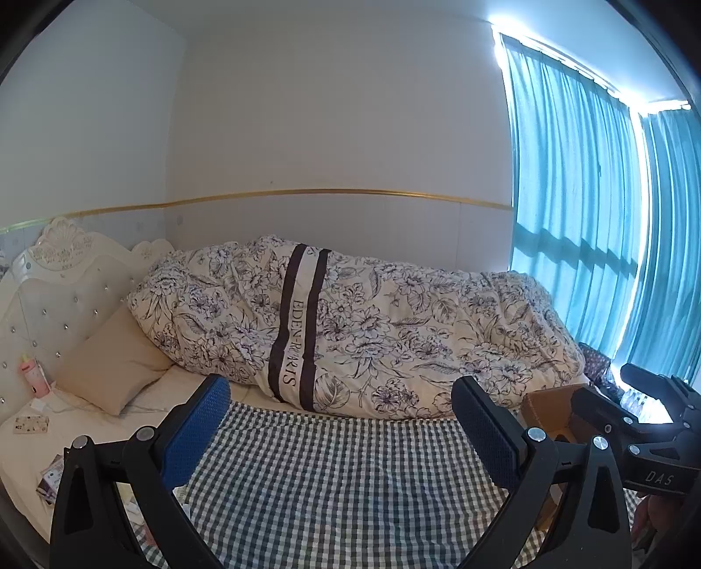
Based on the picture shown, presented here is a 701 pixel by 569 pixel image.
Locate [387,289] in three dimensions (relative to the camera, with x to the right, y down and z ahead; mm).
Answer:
(169, -39, 943)

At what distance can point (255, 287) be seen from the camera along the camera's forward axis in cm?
90.9

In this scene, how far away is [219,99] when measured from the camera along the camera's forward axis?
1167 mm

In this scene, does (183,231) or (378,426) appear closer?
(378,426)

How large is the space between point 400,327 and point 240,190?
44.35 inches

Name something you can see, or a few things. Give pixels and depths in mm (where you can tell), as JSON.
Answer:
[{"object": "white headboard", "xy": [57, 284]}, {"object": "pink bottle", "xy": [32, 376]}, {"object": "rolled floral duvet", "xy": [372, 328], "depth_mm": 869}, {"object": "beige pillow", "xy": [109, 363]}, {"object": "green-and-white checked cloth", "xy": [341, 478], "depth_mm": 464}]

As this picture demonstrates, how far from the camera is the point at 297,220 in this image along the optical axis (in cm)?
134.8

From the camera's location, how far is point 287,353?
0.720m

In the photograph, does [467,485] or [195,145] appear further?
[195,145]

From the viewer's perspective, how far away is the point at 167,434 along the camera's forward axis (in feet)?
0.214

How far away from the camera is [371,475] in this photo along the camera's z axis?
467 millimetres

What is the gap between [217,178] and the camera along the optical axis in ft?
4.351

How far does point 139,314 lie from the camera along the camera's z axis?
0.736 metres

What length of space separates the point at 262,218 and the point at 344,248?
46.8cm

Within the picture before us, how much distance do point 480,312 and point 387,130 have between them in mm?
999

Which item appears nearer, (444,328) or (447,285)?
(444,328)

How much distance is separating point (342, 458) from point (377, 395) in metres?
0.182

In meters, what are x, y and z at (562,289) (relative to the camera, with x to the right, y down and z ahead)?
(1.491, -0.072, 1.351)
